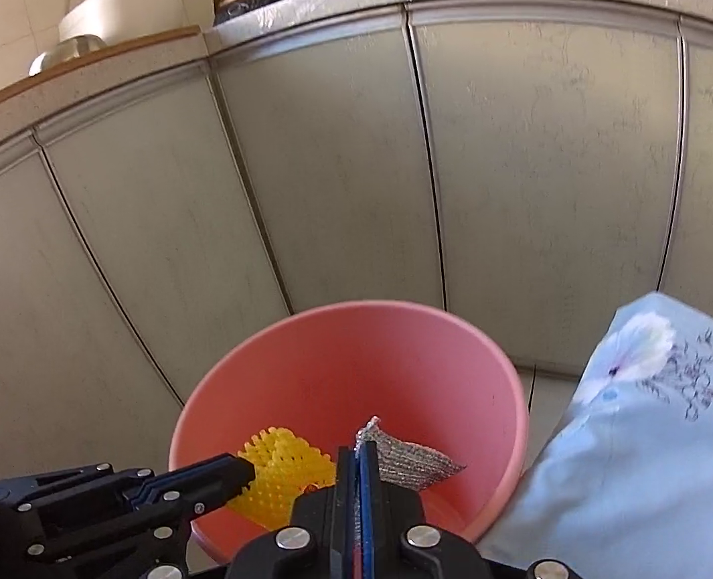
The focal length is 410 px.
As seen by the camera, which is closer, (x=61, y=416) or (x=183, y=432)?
(x=183, y=432)

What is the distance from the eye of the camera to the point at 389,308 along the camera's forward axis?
0.315 m

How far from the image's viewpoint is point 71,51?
56.9cm

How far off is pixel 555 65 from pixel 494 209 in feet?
0.848

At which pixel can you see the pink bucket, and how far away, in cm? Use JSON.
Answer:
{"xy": [486, 391], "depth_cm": 26.2}

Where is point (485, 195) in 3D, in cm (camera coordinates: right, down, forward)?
(20.6, -15.5, 63.2)

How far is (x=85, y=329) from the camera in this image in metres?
0.508

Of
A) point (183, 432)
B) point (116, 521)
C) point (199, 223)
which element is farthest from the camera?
point (199, 223)

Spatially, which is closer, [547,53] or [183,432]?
[183,432]

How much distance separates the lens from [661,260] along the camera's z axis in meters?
0.541

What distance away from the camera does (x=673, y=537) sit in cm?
13.2

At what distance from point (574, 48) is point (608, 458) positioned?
52.5 cm

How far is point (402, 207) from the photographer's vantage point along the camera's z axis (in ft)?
2.324

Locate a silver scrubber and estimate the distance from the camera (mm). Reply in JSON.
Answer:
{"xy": [410, 454], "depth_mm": 156}

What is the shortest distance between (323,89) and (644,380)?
0.622 metres

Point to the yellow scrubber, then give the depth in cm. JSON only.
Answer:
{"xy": [279, 464], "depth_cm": 18.1}

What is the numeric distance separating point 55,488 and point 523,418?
241 mm

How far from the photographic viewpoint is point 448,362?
297 mm

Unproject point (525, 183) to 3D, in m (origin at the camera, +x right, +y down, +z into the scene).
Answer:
(0.259, -0.172, 0.589)

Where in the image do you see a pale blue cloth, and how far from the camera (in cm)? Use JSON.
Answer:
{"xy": [687, 444], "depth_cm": 16.6}

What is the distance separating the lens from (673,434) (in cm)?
17.3
